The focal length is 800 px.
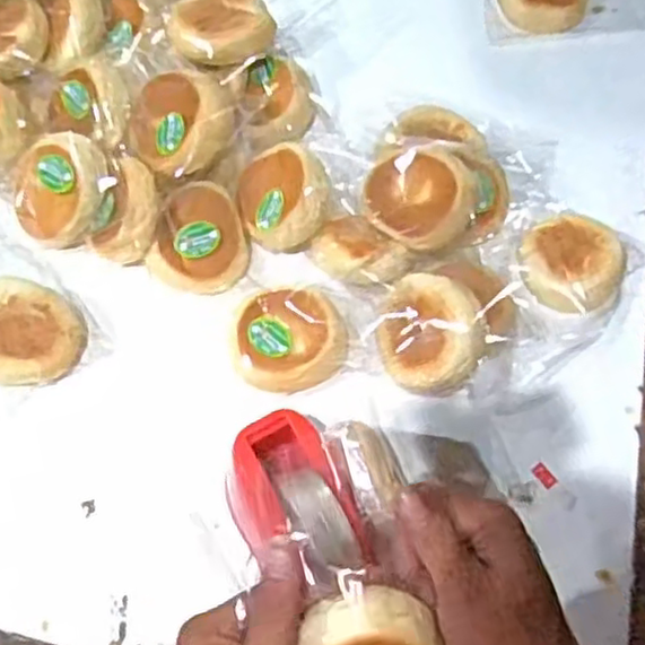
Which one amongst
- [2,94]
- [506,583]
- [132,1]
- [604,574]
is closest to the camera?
[506,583]

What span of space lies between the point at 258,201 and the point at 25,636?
388mm

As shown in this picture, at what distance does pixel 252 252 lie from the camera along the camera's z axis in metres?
0.721

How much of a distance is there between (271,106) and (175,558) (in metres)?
0.419

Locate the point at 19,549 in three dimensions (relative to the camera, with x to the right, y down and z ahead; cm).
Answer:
(-22.7, 17.0, 60.2)

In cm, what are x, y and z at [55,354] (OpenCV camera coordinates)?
(-21.6, 2.5, 64.3)

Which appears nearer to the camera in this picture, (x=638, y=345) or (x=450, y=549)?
(x=450, y=549)

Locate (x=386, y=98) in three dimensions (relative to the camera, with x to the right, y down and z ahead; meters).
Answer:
(0.065, -0.227, 0.803)

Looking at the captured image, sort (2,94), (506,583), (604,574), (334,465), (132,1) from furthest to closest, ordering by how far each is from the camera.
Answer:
(132,1) > (2,94) > (604,574) > (334,465) > (506,583)

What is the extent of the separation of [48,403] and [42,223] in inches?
6.13

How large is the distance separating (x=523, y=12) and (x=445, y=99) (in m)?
0.161

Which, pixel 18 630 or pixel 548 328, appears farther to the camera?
pixel 548 328

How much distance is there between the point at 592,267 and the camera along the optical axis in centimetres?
70.4

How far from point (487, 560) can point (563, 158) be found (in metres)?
0.512

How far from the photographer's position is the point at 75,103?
695 millimetres

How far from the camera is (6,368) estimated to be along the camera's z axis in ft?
2.073

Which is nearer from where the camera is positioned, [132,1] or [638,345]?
[638,345]

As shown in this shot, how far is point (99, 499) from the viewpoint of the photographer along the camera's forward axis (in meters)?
0.621

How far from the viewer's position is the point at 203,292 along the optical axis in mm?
690

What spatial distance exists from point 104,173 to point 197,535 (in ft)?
1.008

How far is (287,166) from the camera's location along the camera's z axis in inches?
27.08

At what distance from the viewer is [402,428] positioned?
65.4 cm

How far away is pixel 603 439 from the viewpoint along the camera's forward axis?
2.173ft
